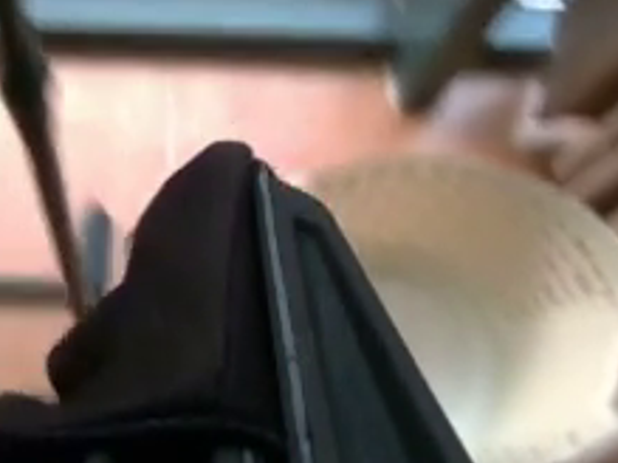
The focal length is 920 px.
less depth (pixel (467, 176) vs pixel (461, 77)):
pixel (467, 176)
shallower of pixel (396, 12) and pixel (554, 295):
pixel (554, 295)
depth at pixel (489, 238):
1.24 m
viewer distance to pixel (540, 283):
1.22 m
distance between pixel (467, 176) and pixel (452, 343):
0.28 m
pixel (452, 343) depth value:
1.34 m
